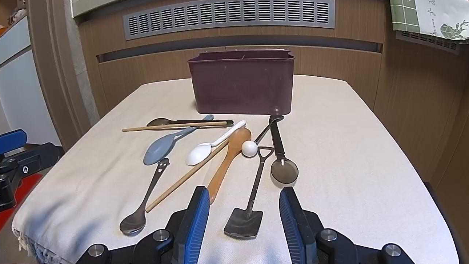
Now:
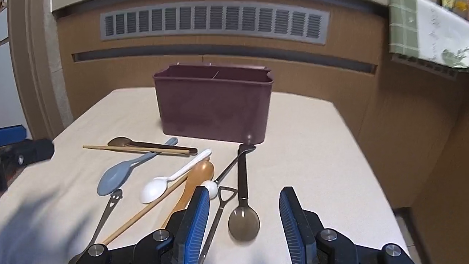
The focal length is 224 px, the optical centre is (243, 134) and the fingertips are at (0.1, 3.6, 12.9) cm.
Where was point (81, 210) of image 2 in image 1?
[129, 179]
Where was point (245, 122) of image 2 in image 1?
[271, 99]
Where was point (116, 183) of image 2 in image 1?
[161, 153]
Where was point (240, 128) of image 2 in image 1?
[267, 103]
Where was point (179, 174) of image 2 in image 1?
[220, 140]
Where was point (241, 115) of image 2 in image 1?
[267, 94]
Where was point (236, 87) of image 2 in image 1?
[262, 66]
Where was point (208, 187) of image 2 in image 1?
[248, 146]
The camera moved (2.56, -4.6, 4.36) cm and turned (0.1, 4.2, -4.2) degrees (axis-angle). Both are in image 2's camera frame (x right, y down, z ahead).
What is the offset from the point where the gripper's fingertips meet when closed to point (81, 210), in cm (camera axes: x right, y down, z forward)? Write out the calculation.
Same point in image 1: (129, 179)
Lens distortion: too large to triangulate
Depth by eye ~ 21.5 cm
Right of the camera ~ -20.4 cm
Down from the camera ~ 9.5 cm
Offset = (right, down, depth) - fingertips = (-20.4, 9.5, 21.5) - (0.1, 3.6, 12.9) = (-20.5, 5.9, 8.6) cm
Between the fingers? no
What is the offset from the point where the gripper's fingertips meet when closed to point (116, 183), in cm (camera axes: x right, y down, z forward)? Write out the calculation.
Same point in image 1: (161, 153)
Lens distortion: too large to triangulate
Depth by eye ~ 25.4 cm
Right of the camera ~ -16.6 cm
Down from the camera ~ 6.3 cm
Offset = (right, down, depth) - fingertips = (-16.6, 6.3, 25.4) - (0.1, 3.6, 12.9) = (-16.7, 2.7, 12.5) cm
Between the fingers? no
